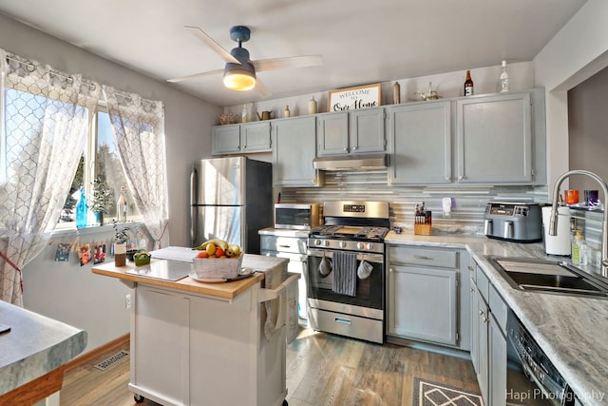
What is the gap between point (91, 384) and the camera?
1.96 metres

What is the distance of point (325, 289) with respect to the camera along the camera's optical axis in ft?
8.75

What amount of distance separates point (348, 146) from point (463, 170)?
3.59 feet

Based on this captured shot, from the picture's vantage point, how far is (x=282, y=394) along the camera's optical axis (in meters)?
1.75

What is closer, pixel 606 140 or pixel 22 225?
pixel 22 225

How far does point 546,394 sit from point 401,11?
2.10 meters

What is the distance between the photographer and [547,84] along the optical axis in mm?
2223

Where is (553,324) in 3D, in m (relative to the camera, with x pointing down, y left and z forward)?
(0.39, -0.81, 0.89)

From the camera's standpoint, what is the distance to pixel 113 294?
250 cm

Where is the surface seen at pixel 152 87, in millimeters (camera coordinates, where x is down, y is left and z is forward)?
(-1193, 1573, 2863)

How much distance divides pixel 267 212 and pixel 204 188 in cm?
77

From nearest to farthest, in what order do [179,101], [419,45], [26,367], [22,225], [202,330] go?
[26,367], [202,330], [22,225], [419,45], [179,101]

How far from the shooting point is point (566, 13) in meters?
1.84

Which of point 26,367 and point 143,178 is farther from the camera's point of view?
point 143,178

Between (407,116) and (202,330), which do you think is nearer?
(202,330)

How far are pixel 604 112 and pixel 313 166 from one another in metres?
2.55

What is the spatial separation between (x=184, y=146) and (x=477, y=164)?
3056mm

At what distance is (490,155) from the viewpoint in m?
2.42

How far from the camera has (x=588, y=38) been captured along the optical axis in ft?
5.64

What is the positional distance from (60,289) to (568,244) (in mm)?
3540

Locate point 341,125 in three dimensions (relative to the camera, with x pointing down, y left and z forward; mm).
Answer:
(-823, -397, 2914)

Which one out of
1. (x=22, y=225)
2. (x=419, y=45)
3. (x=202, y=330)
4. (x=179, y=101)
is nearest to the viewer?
(x=202, y=330)

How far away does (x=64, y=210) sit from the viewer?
2242 millimetres
